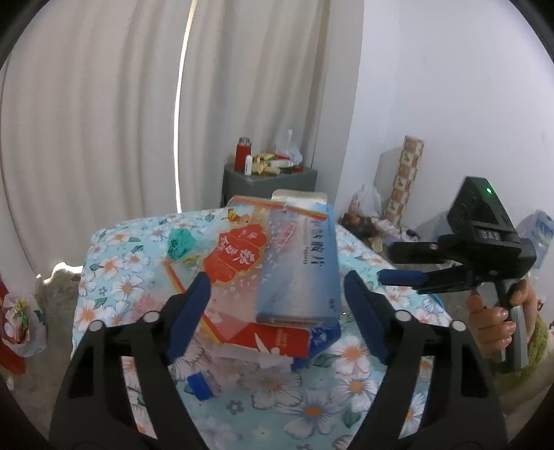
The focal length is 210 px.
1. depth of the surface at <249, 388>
About 0.185 meters.
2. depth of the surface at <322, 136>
About 1.447 meters.
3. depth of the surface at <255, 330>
About 0.166 meters.
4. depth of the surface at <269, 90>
About 1.172 meters.
